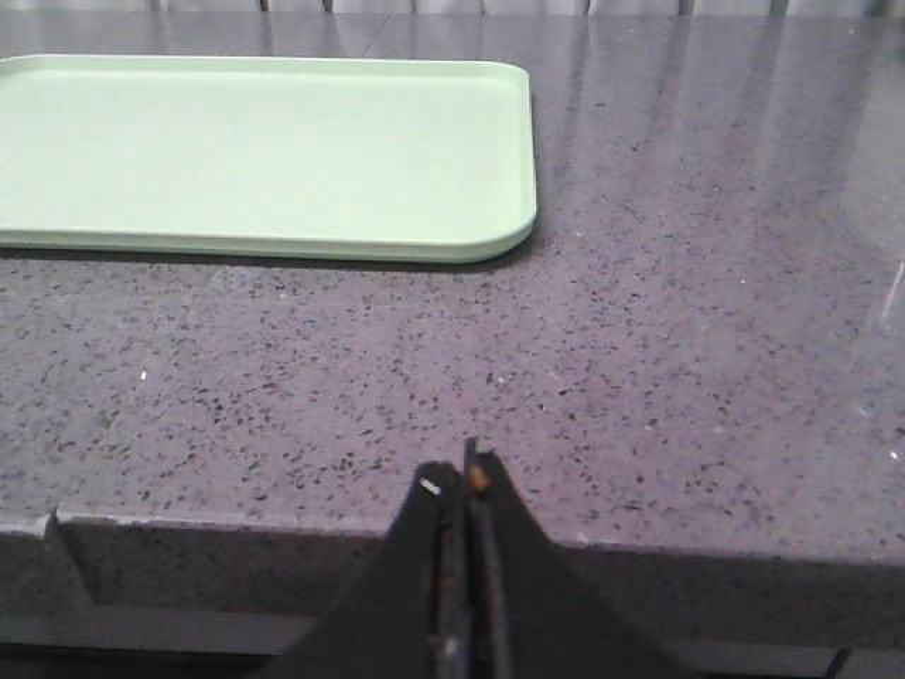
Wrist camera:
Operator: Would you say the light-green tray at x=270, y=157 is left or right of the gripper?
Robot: left
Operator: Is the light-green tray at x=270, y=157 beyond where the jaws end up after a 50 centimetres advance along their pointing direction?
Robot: No.
